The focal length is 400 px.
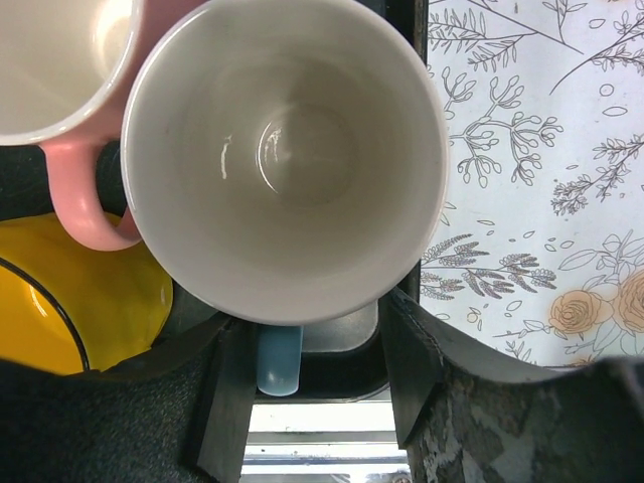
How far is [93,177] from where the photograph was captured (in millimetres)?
117

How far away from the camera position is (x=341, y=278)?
0.112 meters

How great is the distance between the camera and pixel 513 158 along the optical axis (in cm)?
19.6

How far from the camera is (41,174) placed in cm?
20.2

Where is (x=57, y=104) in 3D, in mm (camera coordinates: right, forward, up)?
(-96, 140, 51)

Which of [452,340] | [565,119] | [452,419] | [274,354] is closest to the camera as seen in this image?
[452,419]

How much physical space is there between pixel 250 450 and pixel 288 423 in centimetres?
3.2

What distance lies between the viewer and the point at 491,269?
211 mm

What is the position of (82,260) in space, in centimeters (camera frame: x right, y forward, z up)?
(-9.3, 14.9, -0.5)

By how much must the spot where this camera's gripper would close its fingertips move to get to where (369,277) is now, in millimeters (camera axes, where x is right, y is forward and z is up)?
(13, -43, 10)

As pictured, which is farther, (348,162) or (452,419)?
(348,162)

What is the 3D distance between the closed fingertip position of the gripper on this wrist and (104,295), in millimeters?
84

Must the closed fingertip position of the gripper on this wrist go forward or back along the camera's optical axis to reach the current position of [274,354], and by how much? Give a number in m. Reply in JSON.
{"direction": "back", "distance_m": 0.028}

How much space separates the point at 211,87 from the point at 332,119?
0.159 ft

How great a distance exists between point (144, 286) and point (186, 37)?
0.398 ft

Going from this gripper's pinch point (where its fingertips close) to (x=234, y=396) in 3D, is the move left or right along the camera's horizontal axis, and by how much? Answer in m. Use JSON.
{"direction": "left", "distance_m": 0.022}

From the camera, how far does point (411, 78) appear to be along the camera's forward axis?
101mm

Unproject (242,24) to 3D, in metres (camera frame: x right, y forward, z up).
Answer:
(-0.021, 0.097, 0.055)

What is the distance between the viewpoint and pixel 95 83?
17.7cm

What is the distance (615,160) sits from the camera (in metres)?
0.195

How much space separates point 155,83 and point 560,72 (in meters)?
0.183

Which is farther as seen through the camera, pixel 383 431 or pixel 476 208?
pixel 383 431

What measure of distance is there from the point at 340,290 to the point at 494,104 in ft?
0.454

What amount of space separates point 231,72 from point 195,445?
96mm

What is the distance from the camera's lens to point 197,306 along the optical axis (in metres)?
0.219

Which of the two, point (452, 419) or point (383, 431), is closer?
point (452, 419)

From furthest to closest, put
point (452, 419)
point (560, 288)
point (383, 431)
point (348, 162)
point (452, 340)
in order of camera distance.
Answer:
point (383, 431), point (560, 288), point (348, 162), point (452, 340), point (452, 419)
